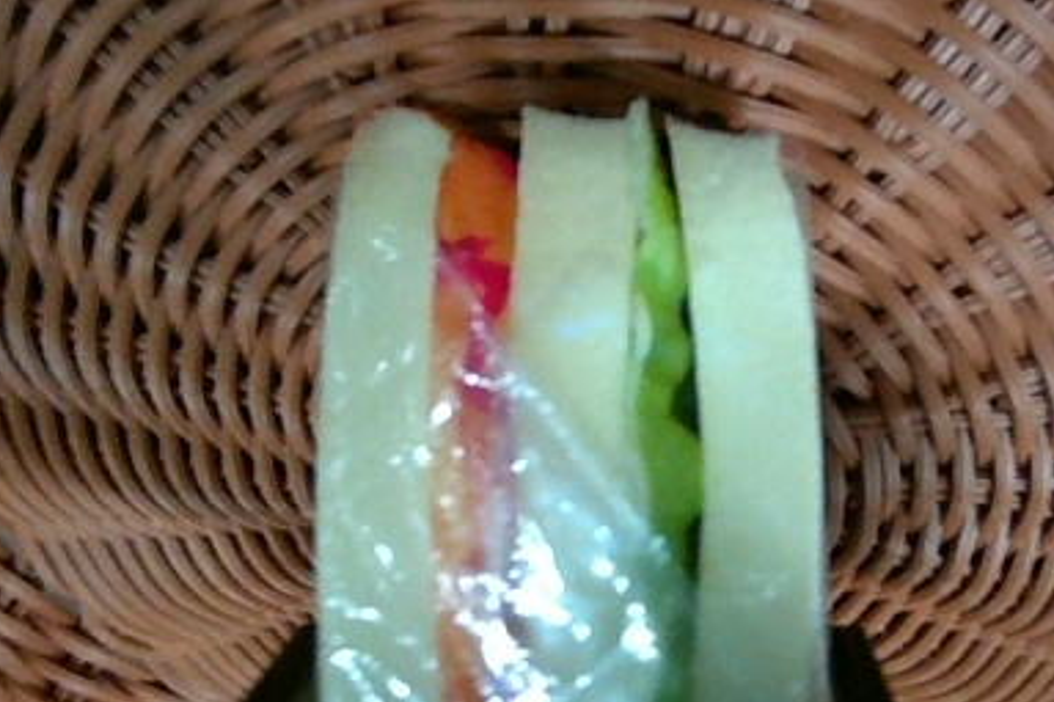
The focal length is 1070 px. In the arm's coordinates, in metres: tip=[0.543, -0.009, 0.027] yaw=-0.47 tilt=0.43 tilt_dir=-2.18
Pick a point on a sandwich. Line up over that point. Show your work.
Sandwich: at (579, 554)
Where the gripper would land: (598, 593)
Offset right in the picture ≈ 0.007 m
Offset up in the picture ≈ 0.060 m
Picture right, in the arm's axes = (cos(yaw), sin(yaw)) = (cos(-0.47), sin(-0.47)) = (0.892, -0.453)
Picture up, in the arm's axes = (-sin(yaw), cos(yaw)) = (0.453, 0.892)
Move = offset right · picture right + offset up · picture up = 0.007 · (0.892, -0.453) + 0.060 · (0.453, 0.892) = (0.033, 0.050) m
New position = tip + move = (0.543, -0.009) + (0.033, 0.050) = (0.576, 0.041) m
Distance to move = √(0.033² + 0.050²) = 0.060 m
Lined up before moving (within 0.02 m)? 0.060 ≥ 0.02, so no
